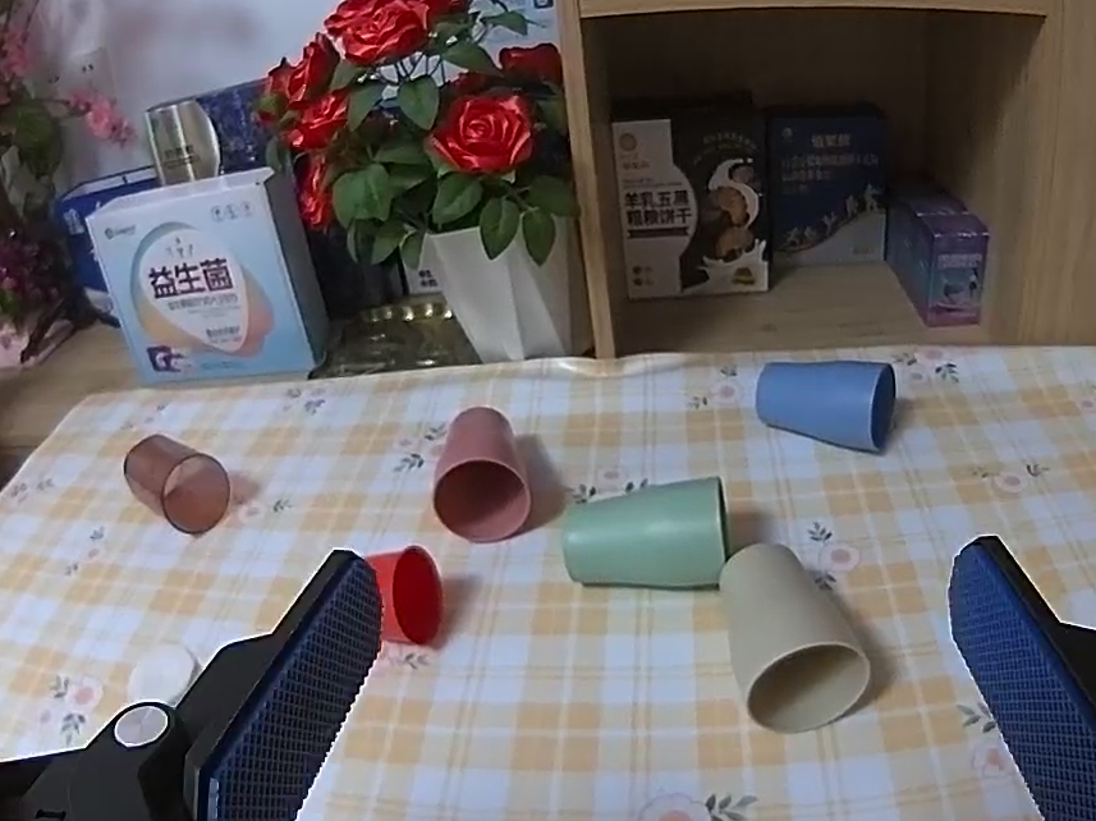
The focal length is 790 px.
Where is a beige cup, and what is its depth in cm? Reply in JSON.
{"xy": [816, 684], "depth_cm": 42.2}
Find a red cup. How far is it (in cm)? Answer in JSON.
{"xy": [412, 591], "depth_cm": 48.0}
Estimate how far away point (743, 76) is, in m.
0.960
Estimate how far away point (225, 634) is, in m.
0.482
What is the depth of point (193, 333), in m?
0.842
